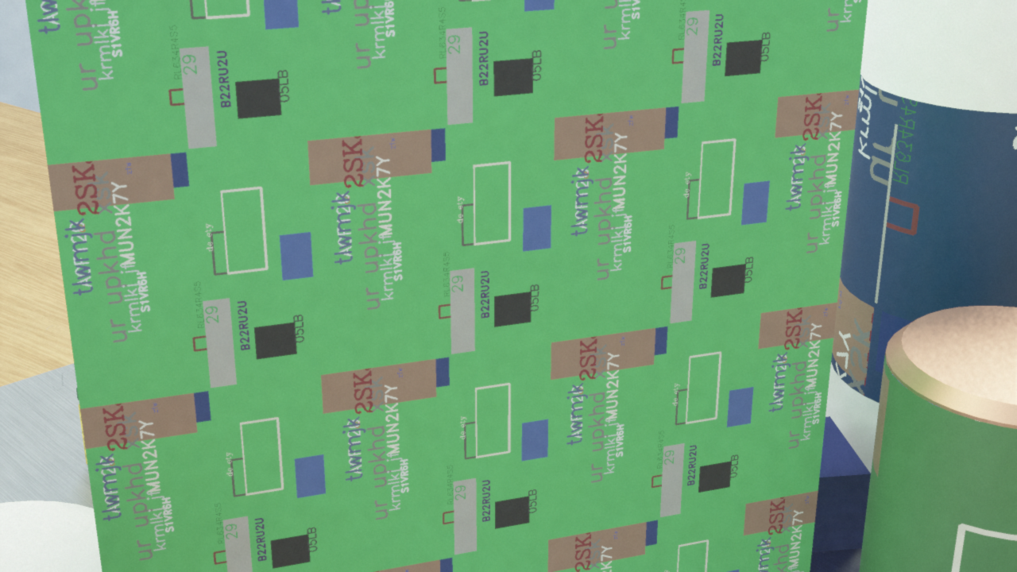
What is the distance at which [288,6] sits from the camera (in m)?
0.322

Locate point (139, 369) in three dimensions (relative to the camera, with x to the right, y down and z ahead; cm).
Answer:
(-9.0, 2.0, 34.4)

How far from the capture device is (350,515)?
0.379 m

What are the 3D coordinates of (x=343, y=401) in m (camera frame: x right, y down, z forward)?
(-0.042, 0.030, 0.365)

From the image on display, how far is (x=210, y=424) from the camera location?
1.167 ft

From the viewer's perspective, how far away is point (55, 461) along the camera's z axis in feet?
1.842

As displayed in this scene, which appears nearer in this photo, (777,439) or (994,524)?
(994,524)

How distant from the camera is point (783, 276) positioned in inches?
15.47

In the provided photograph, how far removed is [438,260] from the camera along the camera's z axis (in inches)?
14.10

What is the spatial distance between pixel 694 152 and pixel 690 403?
7.5 centimetres

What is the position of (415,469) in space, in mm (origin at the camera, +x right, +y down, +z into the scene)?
(-25, 49, 380)

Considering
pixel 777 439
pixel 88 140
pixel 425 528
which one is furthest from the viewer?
pixel 777 439

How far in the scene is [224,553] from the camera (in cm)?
37.1

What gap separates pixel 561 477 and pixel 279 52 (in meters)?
0.145

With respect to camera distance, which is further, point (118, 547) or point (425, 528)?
point (425, 528)

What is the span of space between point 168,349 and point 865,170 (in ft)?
0.887

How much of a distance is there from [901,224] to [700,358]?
13.6cm

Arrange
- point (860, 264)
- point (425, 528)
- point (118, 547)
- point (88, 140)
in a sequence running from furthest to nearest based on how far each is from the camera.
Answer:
point (860, 264), point (425, 528), point (118, 547), point (88, 140)

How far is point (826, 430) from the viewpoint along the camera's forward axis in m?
0.522

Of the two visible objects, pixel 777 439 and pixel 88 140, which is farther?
pixel 777 439

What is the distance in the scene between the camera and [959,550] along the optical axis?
0.391m

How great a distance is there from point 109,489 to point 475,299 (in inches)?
4.07

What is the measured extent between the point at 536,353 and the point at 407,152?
0.068 metres
